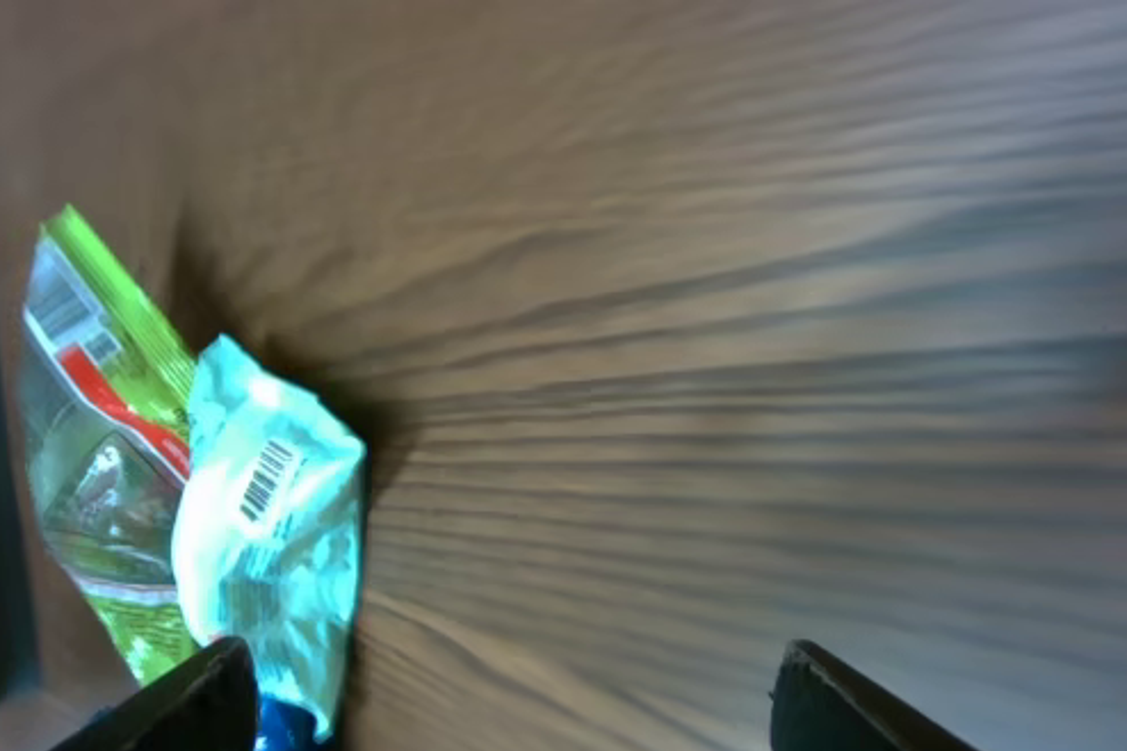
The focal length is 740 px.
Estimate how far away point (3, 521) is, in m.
0.49
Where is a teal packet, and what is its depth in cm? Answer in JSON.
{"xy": [265, 526], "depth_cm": 23.3}
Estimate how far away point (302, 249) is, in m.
0.26
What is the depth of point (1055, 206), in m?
0.13
